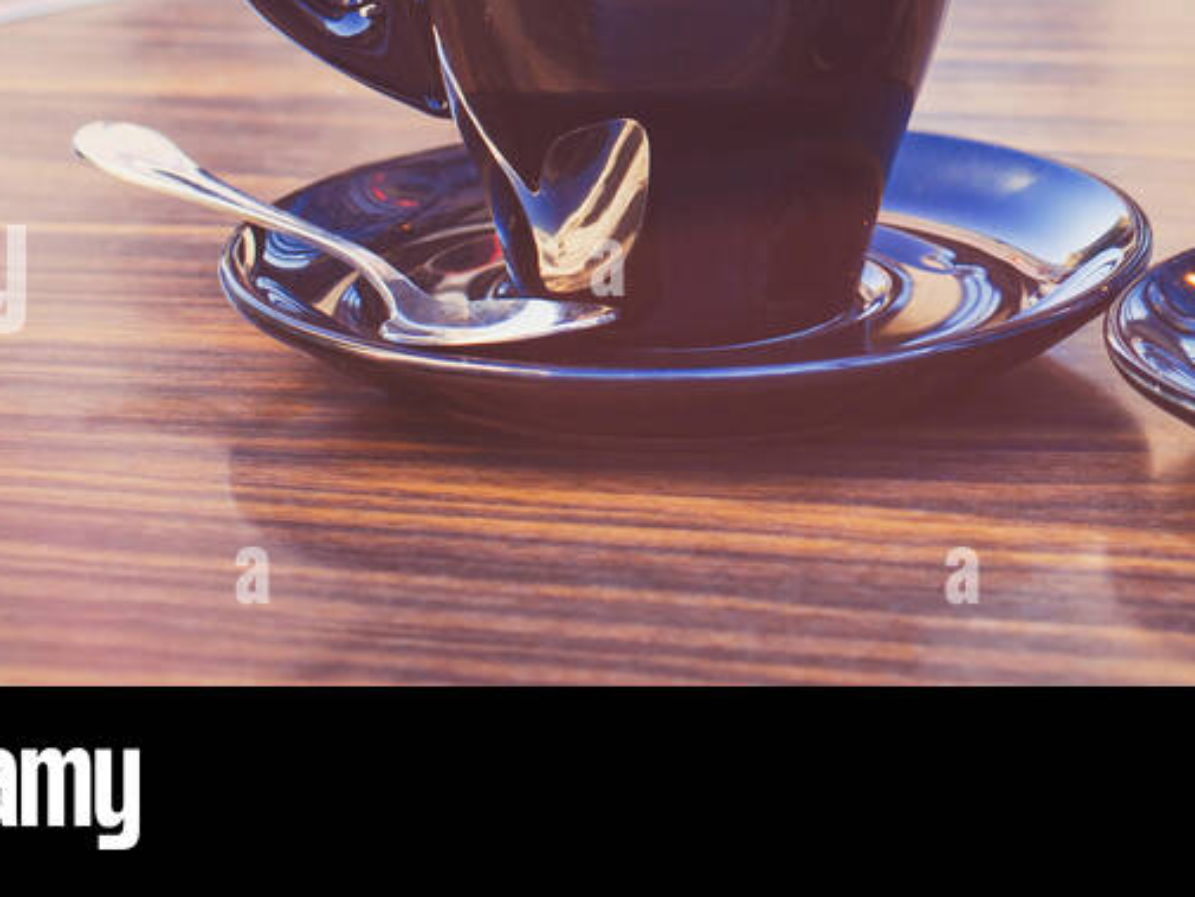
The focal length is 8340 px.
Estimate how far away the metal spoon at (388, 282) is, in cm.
127.1
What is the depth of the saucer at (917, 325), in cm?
127.8
